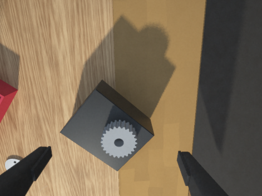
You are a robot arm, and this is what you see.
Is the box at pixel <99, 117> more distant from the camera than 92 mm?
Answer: Yes.
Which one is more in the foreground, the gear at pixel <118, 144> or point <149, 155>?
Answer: The gear at pixel <118, 144> is in front.
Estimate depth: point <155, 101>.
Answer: 239 mm from the camera.
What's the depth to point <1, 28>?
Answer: I'd say 212 mm.
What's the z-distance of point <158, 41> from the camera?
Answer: Around 217 mm.
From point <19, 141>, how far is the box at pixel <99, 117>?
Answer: Approximately 140 mm.
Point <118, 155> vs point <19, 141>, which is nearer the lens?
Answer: Point <118, 155> is the nearer one.
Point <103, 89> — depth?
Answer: 202 mm.
